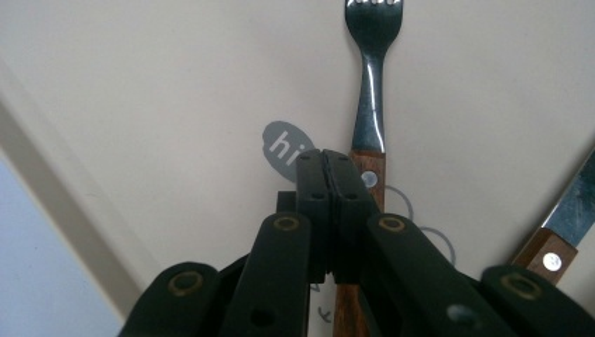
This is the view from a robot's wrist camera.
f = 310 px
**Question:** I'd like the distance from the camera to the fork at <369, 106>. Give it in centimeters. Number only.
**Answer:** 12.0

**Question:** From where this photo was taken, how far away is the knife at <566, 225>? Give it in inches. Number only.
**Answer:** 4.2

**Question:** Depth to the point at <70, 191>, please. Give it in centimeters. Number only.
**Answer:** 12.3

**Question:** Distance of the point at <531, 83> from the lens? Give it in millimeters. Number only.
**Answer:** 120

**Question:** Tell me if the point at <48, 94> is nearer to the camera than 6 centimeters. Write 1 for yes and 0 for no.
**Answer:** 0

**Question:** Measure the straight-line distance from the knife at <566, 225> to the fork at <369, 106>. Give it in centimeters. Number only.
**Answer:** 8.2

